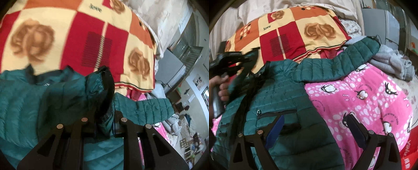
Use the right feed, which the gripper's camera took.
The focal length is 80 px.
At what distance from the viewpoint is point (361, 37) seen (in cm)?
35.4

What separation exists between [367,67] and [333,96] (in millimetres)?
167

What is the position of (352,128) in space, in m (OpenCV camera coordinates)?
(0.048, 0.045, 0.088)

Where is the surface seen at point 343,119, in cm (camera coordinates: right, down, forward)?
(7.2, 6.4, 17.9)

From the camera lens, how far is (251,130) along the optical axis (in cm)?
13.9

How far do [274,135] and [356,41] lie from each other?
1.647ft

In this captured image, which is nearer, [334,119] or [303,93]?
[334,119]

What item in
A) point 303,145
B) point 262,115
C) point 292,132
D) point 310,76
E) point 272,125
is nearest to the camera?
point 272,125

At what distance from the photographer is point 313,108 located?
0.613 ft

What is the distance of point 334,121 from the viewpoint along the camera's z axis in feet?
0.582

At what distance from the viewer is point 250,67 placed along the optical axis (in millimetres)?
385

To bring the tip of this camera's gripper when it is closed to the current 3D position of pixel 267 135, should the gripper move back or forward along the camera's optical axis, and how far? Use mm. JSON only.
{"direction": "back", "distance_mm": 68}

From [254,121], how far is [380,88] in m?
0.366

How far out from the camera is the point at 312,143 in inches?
4.74

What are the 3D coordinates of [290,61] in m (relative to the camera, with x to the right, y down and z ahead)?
(-0.127, -0.172, 0.404)

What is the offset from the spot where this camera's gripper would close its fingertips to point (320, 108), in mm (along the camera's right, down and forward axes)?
(15, 3, 83)

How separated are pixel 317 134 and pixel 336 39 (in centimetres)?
47.5

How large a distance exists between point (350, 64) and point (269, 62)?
0.426 m

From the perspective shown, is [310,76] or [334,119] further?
[310,76]

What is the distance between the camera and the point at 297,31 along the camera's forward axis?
0.389 m

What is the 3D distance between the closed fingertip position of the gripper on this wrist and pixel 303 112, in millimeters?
55

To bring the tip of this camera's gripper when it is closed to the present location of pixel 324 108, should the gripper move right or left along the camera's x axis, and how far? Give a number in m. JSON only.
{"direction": "right", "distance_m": 0.027}

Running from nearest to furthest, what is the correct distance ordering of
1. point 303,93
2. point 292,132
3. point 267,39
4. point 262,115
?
point 292,132 < point 262,115 < point 303,93 < point 267,39

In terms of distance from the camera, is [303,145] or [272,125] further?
[303,145]

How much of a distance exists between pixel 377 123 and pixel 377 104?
2.25 inches

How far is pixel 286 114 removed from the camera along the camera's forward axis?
0.588 ft

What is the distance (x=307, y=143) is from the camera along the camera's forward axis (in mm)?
120
